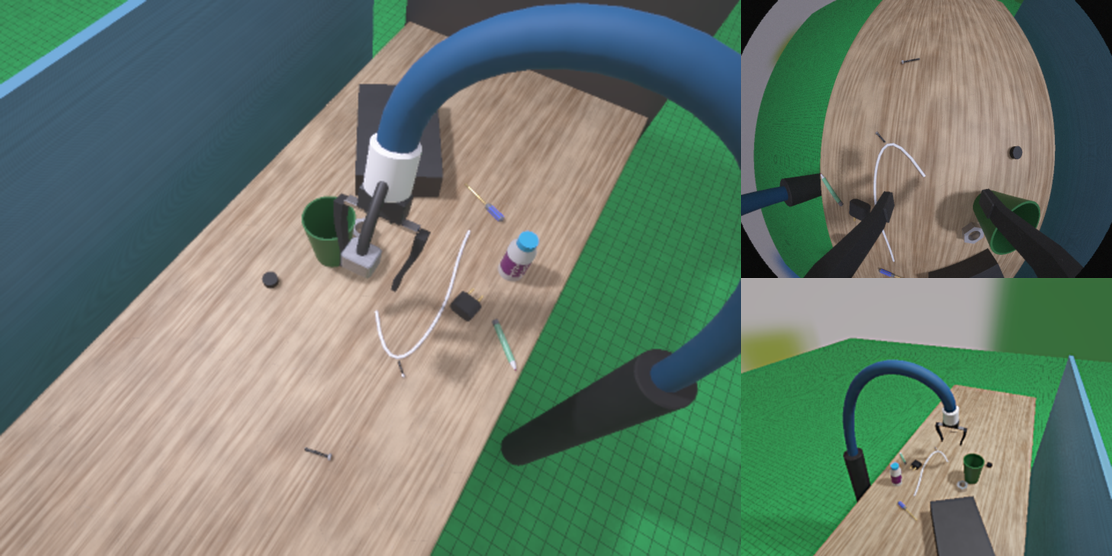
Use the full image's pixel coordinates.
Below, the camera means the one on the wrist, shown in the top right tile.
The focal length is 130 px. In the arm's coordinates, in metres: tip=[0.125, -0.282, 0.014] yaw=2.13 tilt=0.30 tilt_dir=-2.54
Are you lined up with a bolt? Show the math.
Bolt: pixel (880, 137)
Where the gripper would land: (932, 175)
Offset right in the image ≈ -0.090 m
Offset up in the image ≈ 0.063 m
Image right, in the arm's axes = (cos(yaw), sin(yaw)) = (cos(2.13), sin(2.13)) = (-0.531, 0.848)
Image up, in the arm's axes = (-sin(yaw), cos(yaw)) = (-0.848, -0.531)
Move = offset right × image right + offset up × image up = -0.090 × (-0.531, 0.848) + 0.063 × (-0.848, -0.531) = (-0.006, -0.110) m
Target = tip + move = (0.125, -0.282) + (-0.006, -0.110) = (0.119, -0.392) m
Distance to move = √((-0.006)² + (-0.110)²) = 0.110 m
Lined up (within 0.02 m)? 0.110 ≥ 0.02, so no
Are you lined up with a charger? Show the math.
Charger: pixel (858, 209)
Where the gripper would land: (932, 175)
Offset right in the image ≈ -0.128 m
Offset up in the image ≈ -0.066 m
Image right, in the arm's axes = (cos(yaw), sin(yaw)) = (cos(2.13), sin(2.13)) = (-0.531, 0.848)
Image up, in the arm's axes = (-sin(yaw), cos(yaw)) = (-0.848, -0.531)
Move = offset right × image right + offset up × image up = -0.128 × (-0.531, 0.848) + (-0.066) × (-0.848, -0.531) = (0.124, -0.073) m
Target = tip + move = (0.125, -0.282) + (0.124, -0.073) = (0.249, -0.355) m
Distance to move = √(0.124² + (-0.073)²) = 0.144 m
Lined up (within 0.02 m)? 0.144 ≥ 0.02, so no
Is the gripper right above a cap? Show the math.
Cap: pixel (1015, 152)
Where the gripper would land: (932, 175)
Offset right in the image ≈ 0.158 m
Offset up in the image ≈ 0.034 m
Image right, in the arm's axes = (cos(yaw), sin(yaw)) = (cos(2.13), sin(2.13)) = (-0.531, 0.848)
Image up, in the arm's axes = (-sin(yaw), cos(yaw)) = (-0.848, -0.531)
Move = offset right × image right + offset up × image up = 0.158 × (-0.531, 0.848) + 0.034 × (-0.848, -0.531) = (-0.113, 0.116) m
Target = tip + move = (0.125, -0.282) + (-0.113, 0.116) = (0.012, -0.166) m
Distance to move = √((-0.113)² + 0.116²) = 0.162 m
Lined up (within 0.02 m)? 0.162 ≥ 0.02, so no
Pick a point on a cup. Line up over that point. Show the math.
Cup: pixel (1012, 203)
Where the gripper would land: (932, 175)
Offset right in the image ≈ 0.091 m
Offset up in the image ≈ -0.025 m
Image right, in the arm's axes = (cos(yaw), sin(yaw)) = (cos(2.13), sin(2.13)) = (-0.531, 0.848)
Image up, in the arm's axes = (-sin(yaw), cos(yaw)) = (-0.848, -0.531)
Move = offset right × image right + offset up × image up = 0.091 × (-0.531, 0.848) + (-0.025) × (-0.848, -0.531) = (-0.027, 0.090) m
Target = tip + move = (0.125, -0.282) + (-0.027, 0.090) = (0.098, -0.192) m
Distance to move = √((-0.027)² + 0.090²) = 0.094 m
Lined up before moving (within 0.02 m)? 0.094 ≥ 0.02, so no
